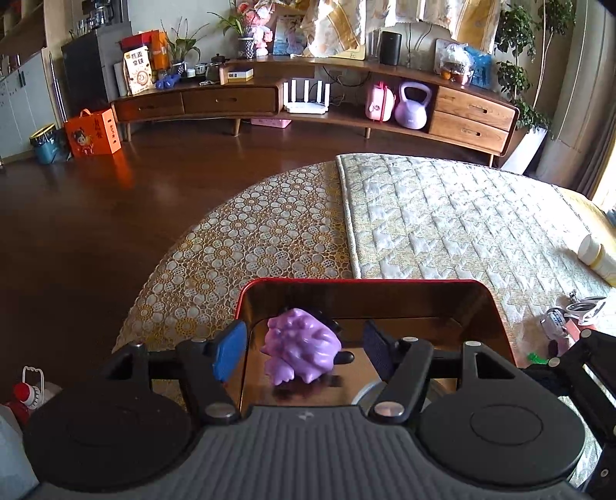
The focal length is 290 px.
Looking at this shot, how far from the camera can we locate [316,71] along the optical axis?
1403 millimetres

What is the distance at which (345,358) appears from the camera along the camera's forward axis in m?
0.182

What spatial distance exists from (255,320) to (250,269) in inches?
3.12

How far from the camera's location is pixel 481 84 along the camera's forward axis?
1.301 meters

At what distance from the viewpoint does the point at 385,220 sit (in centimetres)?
32.9

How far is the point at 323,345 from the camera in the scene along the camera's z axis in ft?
0.572

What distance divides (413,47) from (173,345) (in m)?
1.876

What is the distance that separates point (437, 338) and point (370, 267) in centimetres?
9.8

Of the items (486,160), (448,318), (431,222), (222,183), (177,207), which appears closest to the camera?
(448,318)

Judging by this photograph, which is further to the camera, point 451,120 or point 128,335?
point 451,120

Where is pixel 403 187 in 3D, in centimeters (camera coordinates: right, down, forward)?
(13.3, -9.2, 36.7)

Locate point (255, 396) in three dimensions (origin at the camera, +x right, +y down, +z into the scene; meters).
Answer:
(-0.036, 0.100, 0.187)

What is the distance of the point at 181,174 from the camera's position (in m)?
1.341

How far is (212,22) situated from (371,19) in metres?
0.966

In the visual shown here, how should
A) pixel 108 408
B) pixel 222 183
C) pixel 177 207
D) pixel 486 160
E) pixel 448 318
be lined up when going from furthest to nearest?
pixel 486 160, pixel 222 183, pixel 177 207, pixel 448 318, pixel 108 408

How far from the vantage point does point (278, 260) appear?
0.951 ft

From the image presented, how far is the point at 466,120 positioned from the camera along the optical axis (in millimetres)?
1260

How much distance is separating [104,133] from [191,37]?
2.778 ft

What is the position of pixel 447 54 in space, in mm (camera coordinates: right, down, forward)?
(764, -1083, 1126)

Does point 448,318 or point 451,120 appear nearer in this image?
point 448,318

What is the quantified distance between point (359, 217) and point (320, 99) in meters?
1.426

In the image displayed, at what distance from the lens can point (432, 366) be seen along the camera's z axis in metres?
0.086
